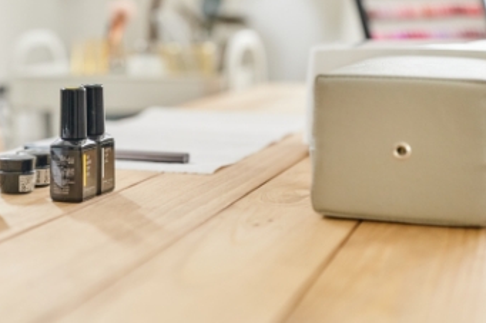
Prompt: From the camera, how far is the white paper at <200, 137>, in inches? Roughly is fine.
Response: Around 48 in.

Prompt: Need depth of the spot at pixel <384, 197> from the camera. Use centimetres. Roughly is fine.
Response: Around 88 cm.

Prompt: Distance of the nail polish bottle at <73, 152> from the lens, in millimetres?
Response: Around 946 mm.

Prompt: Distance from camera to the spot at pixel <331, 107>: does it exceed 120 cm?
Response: No.

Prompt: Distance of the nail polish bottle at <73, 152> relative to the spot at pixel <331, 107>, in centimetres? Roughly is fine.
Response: Around 19 cm.

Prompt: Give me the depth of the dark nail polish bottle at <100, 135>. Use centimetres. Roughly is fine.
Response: Around 97 cm.

